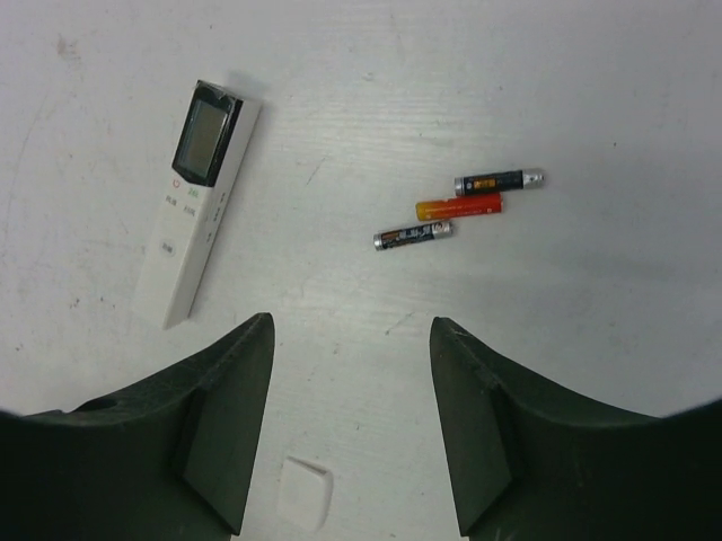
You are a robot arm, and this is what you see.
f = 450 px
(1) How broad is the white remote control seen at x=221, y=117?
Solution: 3.3 cm
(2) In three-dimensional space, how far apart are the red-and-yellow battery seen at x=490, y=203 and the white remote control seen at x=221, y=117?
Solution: 14.7 cm
